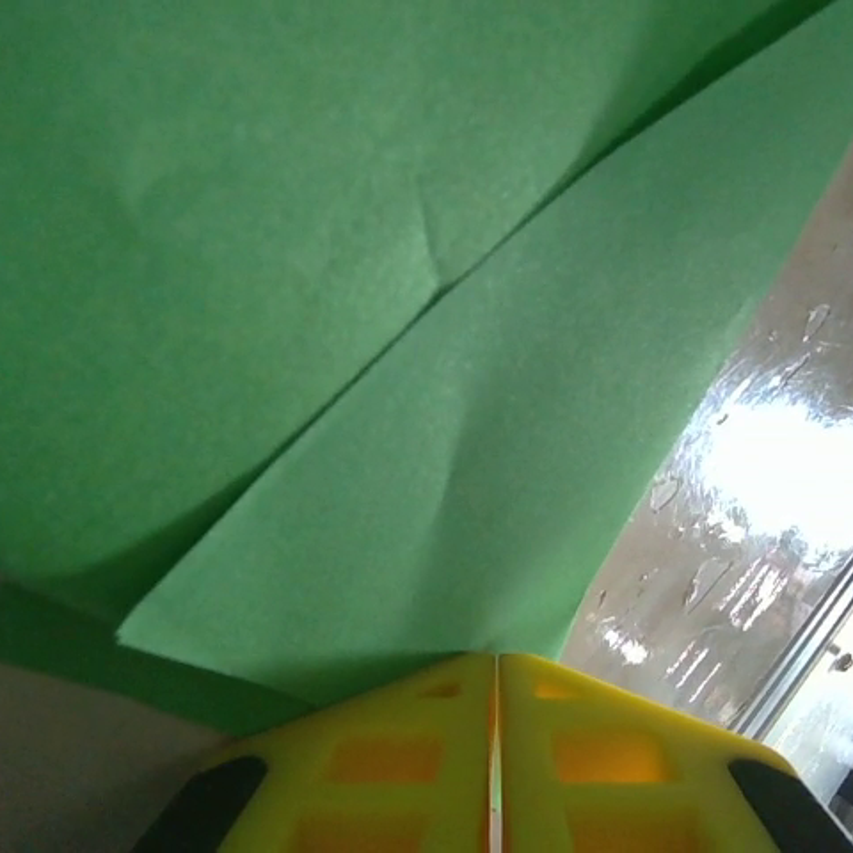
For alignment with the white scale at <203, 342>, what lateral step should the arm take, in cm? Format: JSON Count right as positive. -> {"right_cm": null}
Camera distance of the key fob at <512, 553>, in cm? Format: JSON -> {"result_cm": null}
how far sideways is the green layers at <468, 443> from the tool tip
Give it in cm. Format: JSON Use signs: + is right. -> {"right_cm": -0.3}
